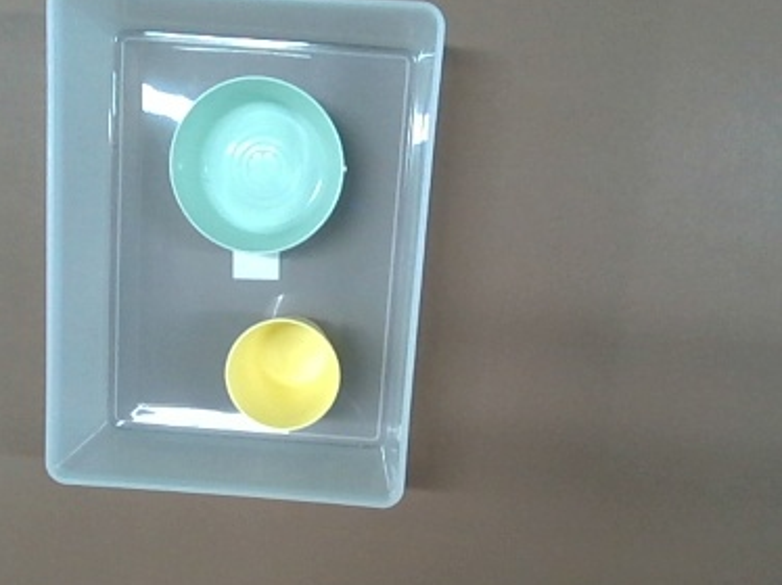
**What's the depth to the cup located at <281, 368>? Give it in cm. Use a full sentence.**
The camera's distance to the cup located at <281, 368> comes out to 57.1 cm.

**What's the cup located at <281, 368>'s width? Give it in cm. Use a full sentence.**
A gripper closing on the cup located at <281, 368> needs an opening of about 7.9 cm.

